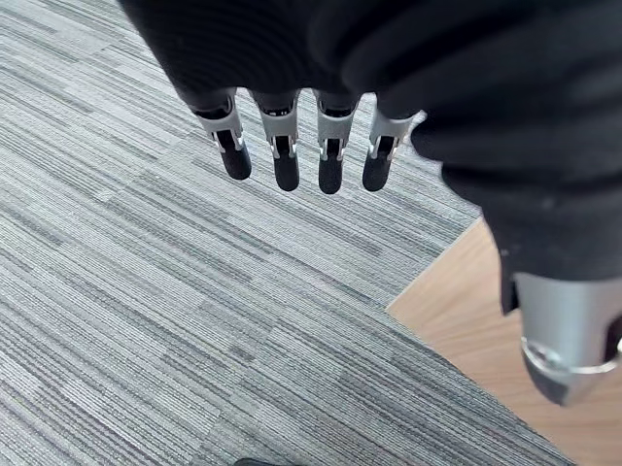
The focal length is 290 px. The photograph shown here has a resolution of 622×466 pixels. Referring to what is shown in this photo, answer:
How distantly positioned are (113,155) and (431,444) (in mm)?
943

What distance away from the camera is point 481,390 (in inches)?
21.98

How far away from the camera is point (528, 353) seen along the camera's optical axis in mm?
63

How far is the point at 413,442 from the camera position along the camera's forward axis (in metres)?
0.505

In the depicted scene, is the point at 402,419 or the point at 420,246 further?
the point at 420,246

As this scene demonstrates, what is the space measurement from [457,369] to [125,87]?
1136 millimetres

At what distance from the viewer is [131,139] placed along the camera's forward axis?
2.536ft

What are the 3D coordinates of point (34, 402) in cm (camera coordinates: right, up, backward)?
(-46.4, -26.3, -46.7)

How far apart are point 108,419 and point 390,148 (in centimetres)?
60.0

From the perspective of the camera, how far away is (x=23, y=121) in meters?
0.765

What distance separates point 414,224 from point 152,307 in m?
0.614

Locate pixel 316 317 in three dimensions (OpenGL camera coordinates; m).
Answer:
(-0.007, -0.156, -0.594)

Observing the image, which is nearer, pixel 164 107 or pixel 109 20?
pixel 164 107

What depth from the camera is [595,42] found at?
0.035 meters

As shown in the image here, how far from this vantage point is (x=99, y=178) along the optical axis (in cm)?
70.4

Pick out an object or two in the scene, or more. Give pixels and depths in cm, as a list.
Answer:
- carpet (147, 291): 58.0 cm

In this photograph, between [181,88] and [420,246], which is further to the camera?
[420,246]

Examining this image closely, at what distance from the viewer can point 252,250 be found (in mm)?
652
